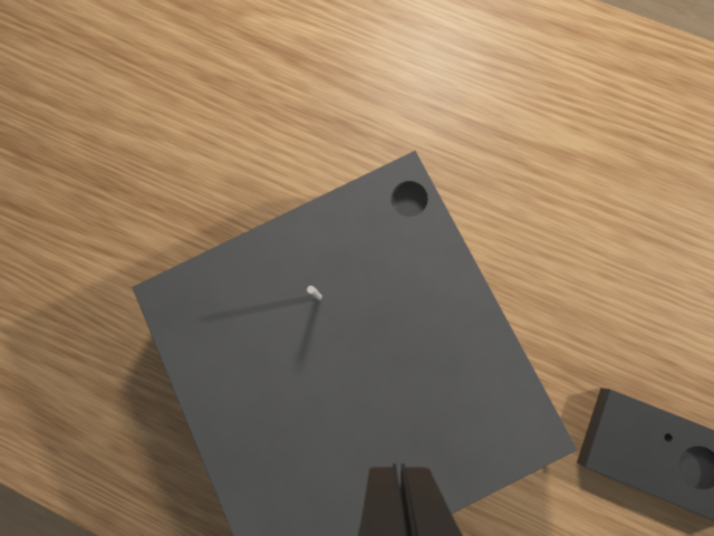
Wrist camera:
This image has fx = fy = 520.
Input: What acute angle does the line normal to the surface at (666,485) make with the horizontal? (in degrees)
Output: 90°
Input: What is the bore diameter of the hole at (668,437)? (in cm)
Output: 0.6 cm
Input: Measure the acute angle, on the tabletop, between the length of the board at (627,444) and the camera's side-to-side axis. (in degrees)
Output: 22°
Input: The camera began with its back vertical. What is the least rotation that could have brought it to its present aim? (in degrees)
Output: 80°
